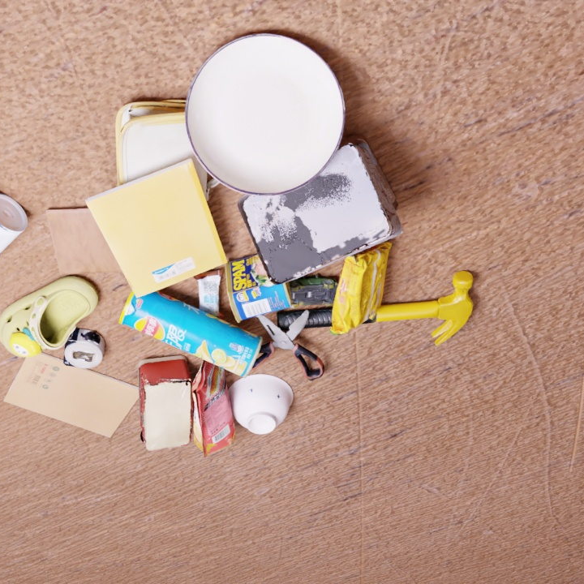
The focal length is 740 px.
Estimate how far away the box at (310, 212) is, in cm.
100.8
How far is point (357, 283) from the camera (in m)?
1.05
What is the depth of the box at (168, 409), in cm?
126.3
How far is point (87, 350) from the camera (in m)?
1.20
